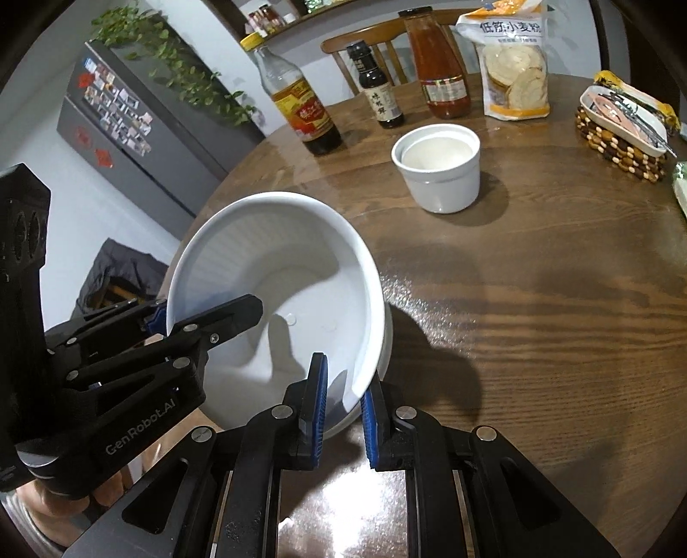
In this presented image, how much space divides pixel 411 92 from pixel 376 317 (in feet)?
1.773

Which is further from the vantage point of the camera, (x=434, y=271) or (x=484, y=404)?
(x=434, y=271)

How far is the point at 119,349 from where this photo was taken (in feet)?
0.350

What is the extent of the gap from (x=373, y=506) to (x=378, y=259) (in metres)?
0.218

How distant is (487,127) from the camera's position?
276mm

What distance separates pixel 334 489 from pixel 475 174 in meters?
0.292

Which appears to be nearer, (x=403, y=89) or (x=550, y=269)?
(x=550, y=269)

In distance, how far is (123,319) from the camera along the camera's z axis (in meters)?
0.110

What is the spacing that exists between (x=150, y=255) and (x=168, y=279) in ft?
2.023

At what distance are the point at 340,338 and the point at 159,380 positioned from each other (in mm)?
94

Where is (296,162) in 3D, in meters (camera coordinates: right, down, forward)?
(-0.082, -0.242, 0.441)

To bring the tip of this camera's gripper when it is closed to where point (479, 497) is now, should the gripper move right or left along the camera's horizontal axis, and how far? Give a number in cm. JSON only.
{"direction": "right", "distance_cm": 3.5}

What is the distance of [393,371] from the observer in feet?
0.645

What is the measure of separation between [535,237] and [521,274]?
0.145 feet

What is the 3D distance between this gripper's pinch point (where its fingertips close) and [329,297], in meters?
0.040

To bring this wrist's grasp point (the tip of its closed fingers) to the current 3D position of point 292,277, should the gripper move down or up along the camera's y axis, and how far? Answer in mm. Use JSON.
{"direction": "up", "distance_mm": 46}

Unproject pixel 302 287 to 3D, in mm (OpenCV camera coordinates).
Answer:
(-23, -4, 156)

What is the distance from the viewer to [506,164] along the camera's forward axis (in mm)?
236

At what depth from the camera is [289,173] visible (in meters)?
0.429

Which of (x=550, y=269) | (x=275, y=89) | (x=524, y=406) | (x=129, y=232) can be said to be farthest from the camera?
(x=129, y=232)

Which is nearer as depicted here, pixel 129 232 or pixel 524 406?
pixel 524 406

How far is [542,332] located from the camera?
6.09 inches

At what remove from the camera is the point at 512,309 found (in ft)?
0.572

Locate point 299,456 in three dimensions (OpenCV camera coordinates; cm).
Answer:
(-1.2, 4.6, 6.5)

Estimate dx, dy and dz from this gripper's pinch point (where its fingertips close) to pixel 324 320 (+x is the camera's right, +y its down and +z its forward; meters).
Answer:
(-0.011, -0.021, 0.020)

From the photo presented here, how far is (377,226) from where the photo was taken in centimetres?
27.5

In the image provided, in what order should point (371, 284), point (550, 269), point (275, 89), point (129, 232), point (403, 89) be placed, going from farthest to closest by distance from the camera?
point (129, 232) > point (403, 89) > point (275, 89) > point (550, 269) > point (371, 284)
